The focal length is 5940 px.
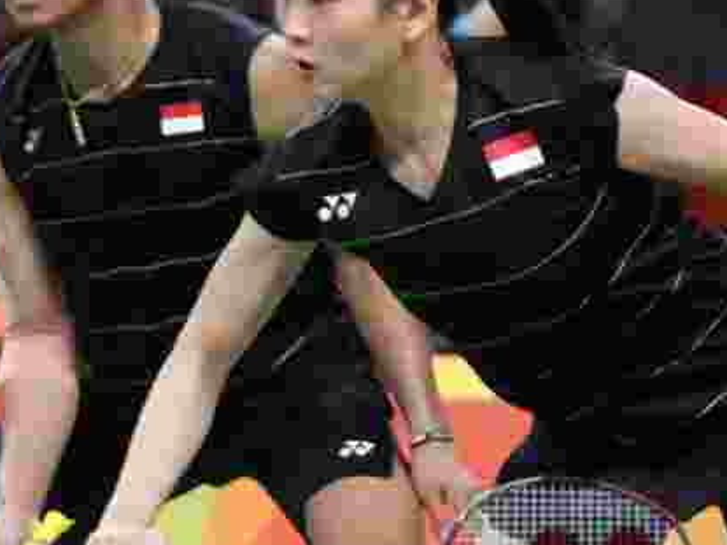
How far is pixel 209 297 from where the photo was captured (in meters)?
8.08

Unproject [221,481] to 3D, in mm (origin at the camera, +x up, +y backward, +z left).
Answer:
(-343, -9756, 233)

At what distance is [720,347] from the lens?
7.99 meters

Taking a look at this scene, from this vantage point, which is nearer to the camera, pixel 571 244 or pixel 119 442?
pixel 571 244

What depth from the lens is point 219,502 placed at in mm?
16733

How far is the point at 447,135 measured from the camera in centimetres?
779

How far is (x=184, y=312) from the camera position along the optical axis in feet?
31.8

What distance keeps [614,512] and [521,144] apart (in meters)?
0.51

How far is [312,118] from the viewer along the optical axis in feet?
27.1

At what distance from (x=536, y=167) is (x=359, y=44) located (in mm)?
342

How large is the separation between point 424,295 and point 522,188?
0.73ft

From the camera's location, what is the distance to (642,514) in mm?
7836

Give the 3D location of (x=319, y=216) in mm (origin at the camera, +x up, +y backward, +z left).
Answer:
(74, -7841, 58)

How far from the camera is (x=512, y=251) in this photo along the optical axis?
25.4 ft

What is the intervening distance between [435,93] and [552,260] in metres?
0.27

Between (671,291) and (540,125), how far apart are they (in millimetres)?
328

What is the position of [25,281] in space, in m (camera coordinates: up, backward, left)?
(-0.01, -9.62, 0.55)

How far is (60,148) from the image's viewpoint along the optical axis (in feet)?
31.1

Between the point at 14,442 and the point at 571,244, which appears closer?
the point at 571,244

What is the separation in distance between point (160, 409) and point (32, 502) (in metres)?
1.19

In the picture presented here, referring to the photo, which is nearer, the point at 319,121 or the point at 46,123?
the point at 319,121
